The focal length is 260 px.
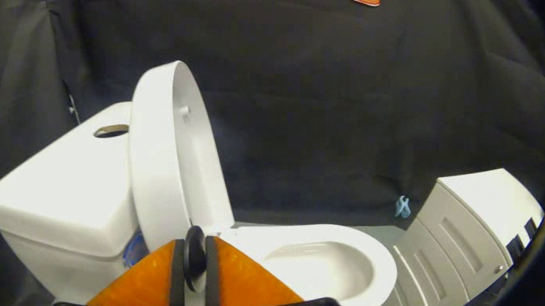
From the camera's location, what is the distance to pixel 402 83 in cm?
104.7

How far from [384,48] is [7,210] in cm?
123.7

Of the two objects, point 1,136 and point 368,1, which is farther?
point 368,1

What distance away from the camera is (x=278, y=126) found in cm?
105.5

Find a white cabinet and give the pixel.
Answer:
[470,225]

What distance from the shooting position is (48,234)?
0.405 ft

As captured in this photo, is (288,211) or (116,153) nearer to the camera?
(116,153)

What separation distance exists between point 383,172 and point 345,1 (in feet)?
3.045

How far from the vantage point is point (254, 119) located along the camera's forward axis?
1.026 m

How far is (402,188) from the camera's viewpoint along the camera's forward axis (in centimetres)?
134.1

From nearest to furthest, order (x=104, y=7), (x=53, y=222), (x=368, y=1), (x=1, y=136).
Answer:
1. (x=53, y=222)
2. (x=1, y=136)
3. (x=104, y=7)
4. (x=368, y=1)

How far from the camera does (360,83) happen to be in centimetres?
101.8

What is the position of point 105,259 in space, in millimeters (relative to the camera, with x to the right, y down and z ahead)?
(-110, 90, 139)

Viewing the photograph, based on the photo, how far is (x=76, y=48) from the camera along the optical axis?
724mm

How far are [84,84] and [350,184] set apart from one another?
1340 millimetres

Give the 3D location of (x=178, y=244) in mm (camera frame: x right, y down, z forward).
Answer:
(-48, 58, 125)

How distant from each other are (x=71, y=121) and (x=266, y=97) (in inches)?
31.04

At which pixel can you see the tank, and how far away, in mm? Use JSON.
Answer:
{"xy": [68, 193], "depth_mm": 143}

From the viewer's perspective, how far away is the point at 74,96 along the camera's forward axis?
0.784 meters
